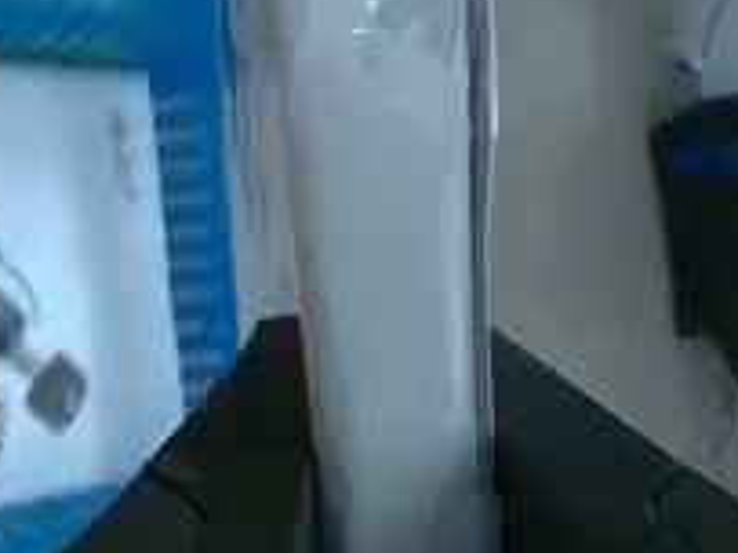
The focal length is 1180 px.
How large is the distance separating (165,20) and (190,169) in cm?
3.5

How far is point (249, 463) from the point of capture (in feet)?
0.26

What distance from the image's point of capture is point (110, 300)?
0.24 metres

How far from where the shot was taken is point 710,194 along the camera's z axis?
2.50 meters

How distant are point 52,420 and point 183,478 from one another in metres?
0.16

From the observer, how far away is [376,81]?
83 mm

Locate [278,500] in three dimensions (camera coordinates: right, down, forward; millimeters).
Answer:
(-6, 13, 73)

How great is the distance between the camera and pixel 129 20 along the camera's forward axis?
0.739 ft

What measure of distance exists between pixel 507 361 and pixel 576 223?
2.19 metres

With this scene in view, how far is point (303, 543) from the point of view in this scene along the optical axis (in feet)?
0.23

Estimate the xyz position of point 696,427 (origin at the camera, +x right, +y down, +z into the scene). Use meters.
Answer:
(0.685, 0.313, 2.590)

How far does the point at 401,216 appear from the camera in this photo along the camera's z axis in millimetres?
83

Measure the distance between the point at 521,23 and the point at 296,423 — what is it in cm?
213.5

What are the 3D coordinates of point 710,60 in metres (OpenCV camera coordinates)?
(0.788, -0.506, 2.777)

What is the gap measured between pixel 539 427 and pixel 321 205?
0.073ft

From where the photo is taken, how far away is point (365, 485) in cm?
8.3

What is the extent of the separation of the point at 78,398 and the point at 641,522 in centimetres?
17.3

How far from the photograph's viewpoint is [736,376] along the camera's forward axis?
278.2cm
